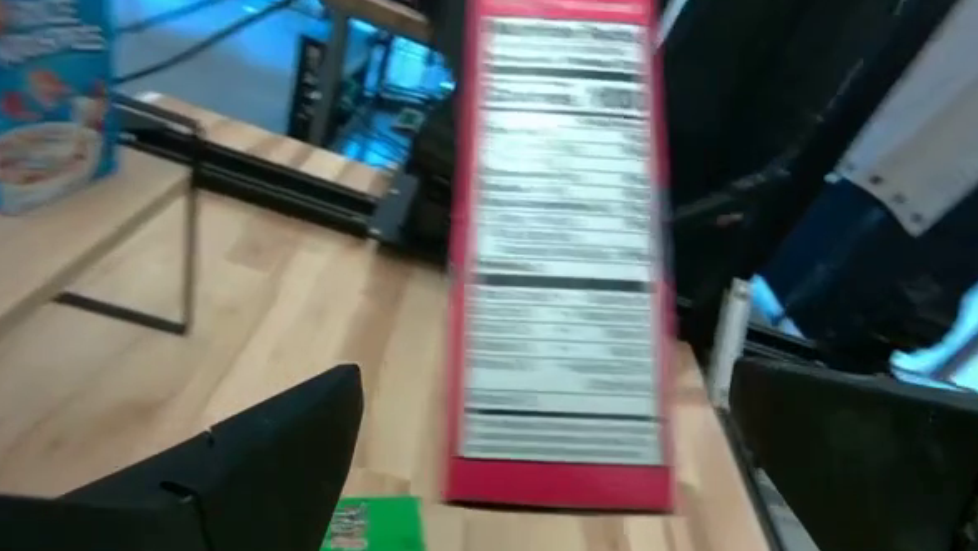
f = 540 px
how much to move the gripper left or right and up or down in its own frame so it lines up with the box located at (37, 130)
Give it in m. It's 0.230 m left and 0.042 m up in the gripper's frame.
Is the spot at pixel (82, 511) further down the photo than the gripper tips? Yes.
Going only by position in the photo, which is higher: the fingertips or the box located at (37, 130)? The box located at (37, 130) is higher in the photo.
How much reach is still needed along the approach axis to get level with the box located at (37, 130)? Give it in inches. Approx. 6.6 in.
